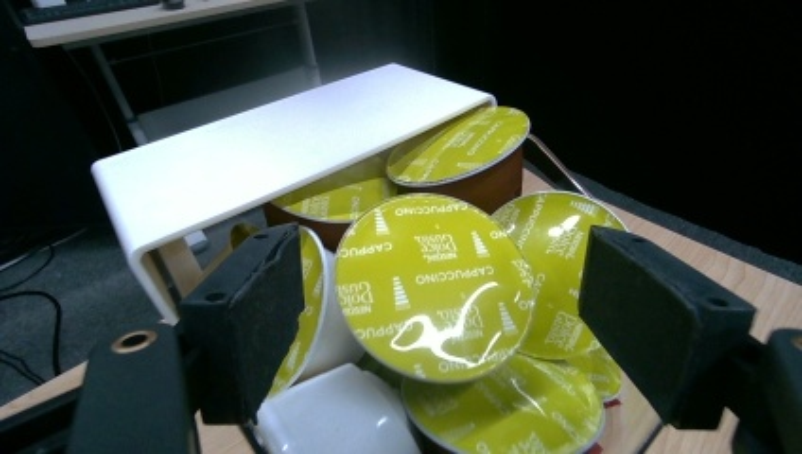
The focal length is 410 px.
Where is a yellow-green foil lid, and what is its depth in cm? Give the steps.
Location: (432, 277)
Edge pixels: (373, 208), (492, 366)
Size in the image = √((492 − 373)² + (366 − 208)²) = 198 px
Physical size ≈ 5.1 cm
Distance from the camera = focal length × physical size ÷ size in the image = 410 × 5.1 ÷ 198 = 10.6 cm
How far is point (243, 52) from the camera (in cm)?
165.6
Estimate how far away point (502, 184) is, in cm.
13.6
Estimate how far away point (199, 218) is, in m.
0.11
